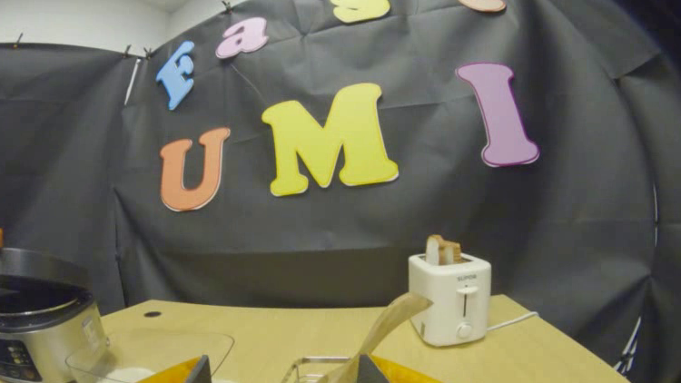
**Question:** Depth to the toaster at pixel (450, 298), please. In centimeters, please. Answer in JSON.
**Answer:** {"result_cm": 45.9}

**Question:** The lid-up rice cooker at pixel (32, 332) — depth? In centimeters, please. Answer in JSON.
**Answer:** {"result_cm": 17.4}

**Question:** what's the real distance the toaster at pixel (450, 298) to the lid-up rice cooker at pixel (32, 332)
In centimeters, please. Answer in JSON.
**Answer:** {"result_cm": 64.4}

